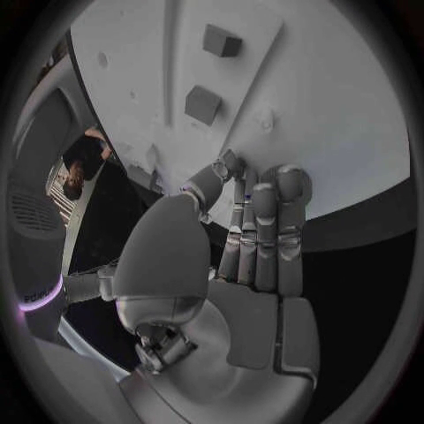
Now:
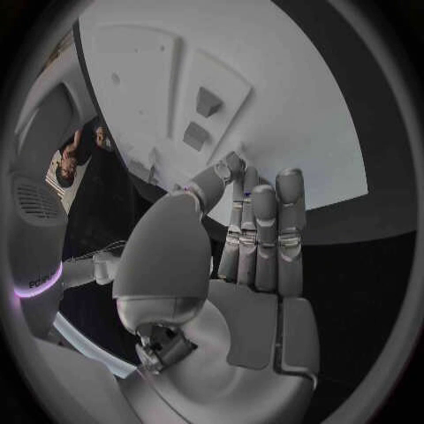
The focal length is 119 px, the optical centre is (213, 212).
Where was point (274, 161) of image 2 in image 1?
[315, 139]
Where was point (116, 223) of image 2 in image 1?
[125, 236]
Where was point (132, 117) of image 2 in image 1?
[124, 105]
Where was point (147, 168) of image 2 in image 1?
[147, 172]
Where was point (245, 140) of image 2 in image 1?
[275, 108]
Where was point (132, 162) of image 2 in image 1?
[131, 166]
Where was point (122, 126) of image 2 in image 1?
[116, 123]
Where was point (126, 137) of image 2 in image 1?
[121, 134]
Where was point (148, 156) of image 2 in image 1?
[147, 156]
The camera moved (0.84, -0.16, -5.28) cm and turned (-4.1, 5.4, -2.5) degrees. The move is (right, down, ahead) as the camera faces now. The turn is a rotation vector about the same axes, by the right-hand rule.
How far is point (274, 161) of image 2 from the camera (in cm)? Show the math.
Match in image 1: (315, 139)
Lens distortion: too large to triangulate
Depth by eye: about 13.0 cm
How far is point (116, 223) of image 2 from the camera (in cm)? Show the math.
Match in image 1: (125, 236)
Lens distortion: too large to triangulate
Depth by eye: about 110.5 cm
